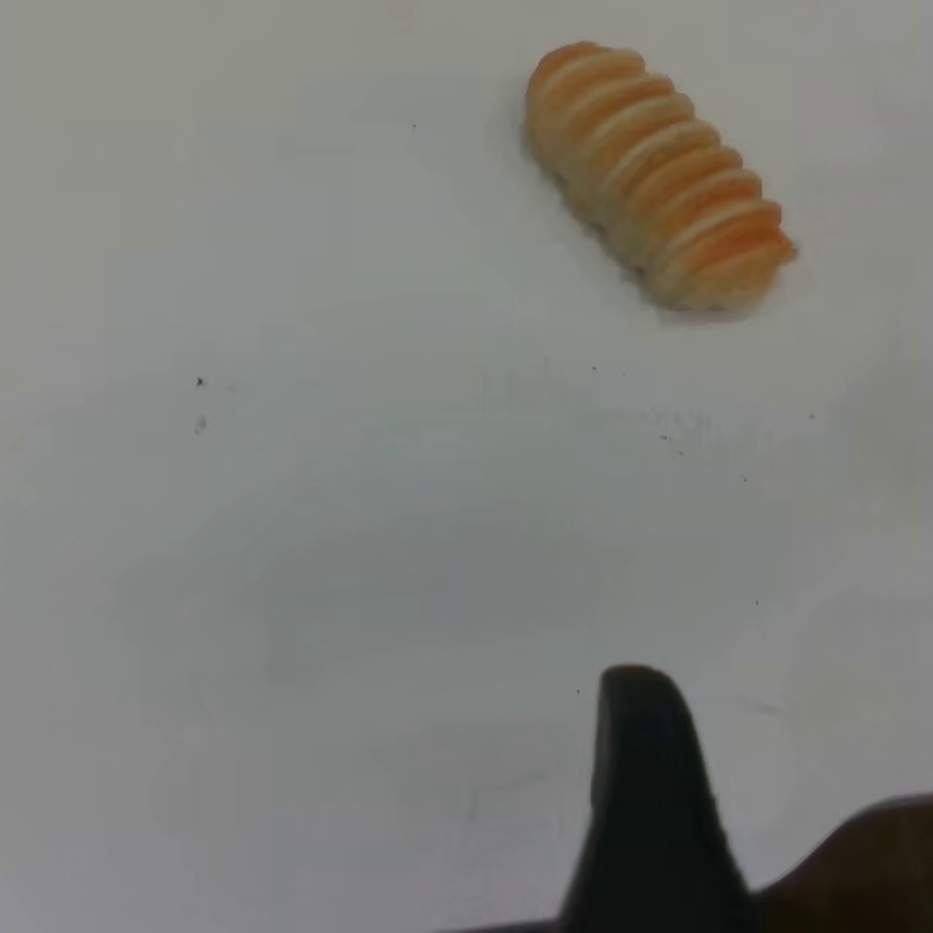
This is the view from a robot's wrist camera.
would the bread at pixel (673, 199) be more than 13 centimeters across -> No.
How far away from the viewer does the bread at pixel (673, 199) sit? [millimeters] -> About 477 millimeters.
